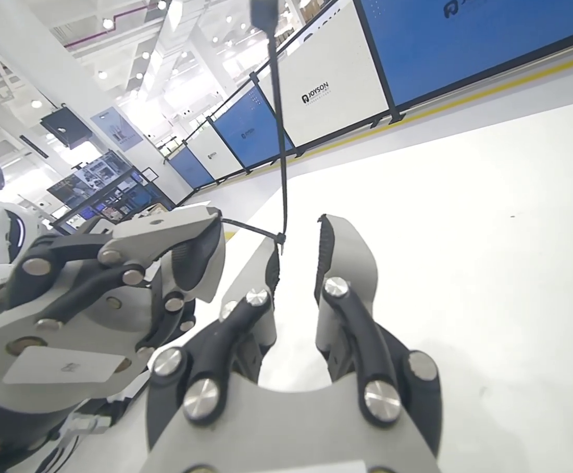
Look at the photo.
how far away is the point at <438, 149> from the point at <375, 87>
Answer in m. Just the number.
2.17
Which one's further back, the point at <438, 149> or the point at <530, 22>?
point at <530, 22>
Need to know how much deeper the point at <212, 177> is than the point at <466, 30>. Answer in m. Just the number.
3.05
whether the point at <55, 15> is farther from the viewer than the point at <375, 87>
yes
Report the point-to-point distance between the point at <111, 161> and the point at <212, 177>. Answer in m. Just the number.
1.58
